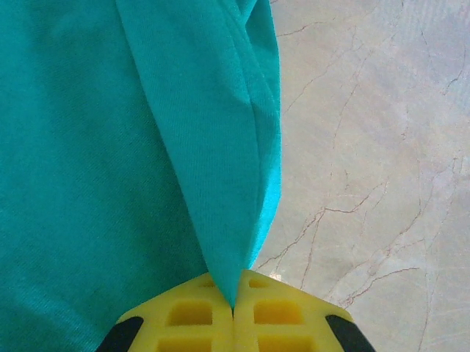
<question>Along the tool's pointing axis, how far past the tip is the teal cloth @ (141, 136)?</question>
<answer>0.026 metres.</answer>
<question>Please report the left/right offset of the teal cloth from the gripper.</question>
<answer>Left: 0.031 metres.</answer>
